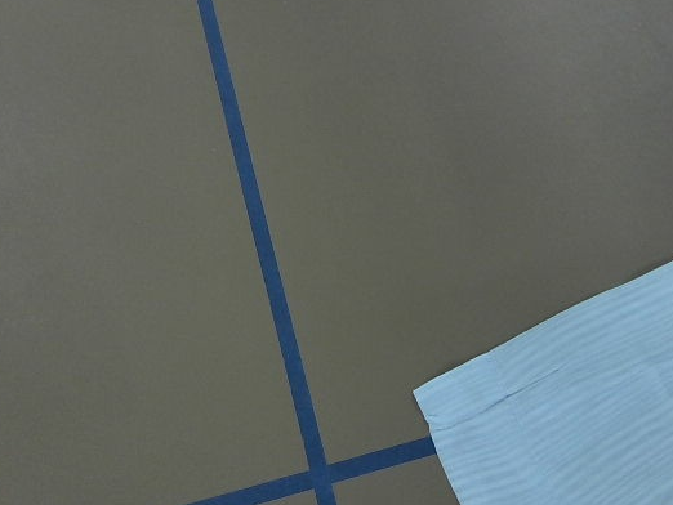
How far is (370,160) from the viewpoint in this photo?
1.210ft

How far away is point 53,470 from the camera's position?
13.06 inches

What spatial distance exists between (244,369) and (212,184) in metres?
0.113

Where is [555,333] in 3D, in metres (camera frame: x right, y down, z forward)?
(0.125, 0.046, 0.340)

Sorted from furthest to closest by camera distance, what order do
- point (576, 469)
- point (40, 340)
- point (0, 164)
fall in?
point (0, 164) > point (40, 340) > point (576, 469)

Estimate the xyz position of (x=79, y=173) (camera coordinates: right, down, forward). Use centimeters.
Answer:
(-15.8, -4.9, 37.3)

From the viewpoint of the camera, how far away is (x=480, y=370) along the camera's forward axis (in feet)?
1.100

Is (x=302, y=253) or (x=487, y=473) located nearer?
(x=487, y=473)

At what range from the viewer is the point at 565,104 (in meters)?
0.373

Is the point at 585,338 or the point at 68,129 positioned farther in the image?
the point at 68,129

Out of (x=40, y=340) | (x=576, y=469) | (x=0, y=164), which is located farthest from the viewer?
(x=0, y=164)

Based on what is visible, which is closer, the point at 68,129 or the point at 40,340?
the point at 40,340

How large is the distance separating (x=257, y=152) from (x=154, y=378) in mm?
147

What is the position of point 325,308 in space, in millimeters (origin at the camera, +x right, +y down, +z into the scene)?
(-6, 33, 348)

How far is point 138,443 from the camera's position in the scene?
33.4 cm

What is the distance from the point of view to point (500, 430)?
12.90 inches

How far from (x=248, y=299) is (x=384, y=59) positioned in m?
0.176

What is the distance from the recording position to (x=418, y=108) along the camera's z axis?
376mm

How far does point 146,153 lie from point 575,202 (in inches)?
10.40

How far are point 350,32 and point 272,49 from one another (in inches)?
2.03

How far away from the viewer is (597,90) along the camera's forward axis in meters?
0.375

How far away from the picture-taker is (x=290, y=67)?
0.386m

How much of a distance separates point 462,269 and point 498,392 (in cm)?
7.2
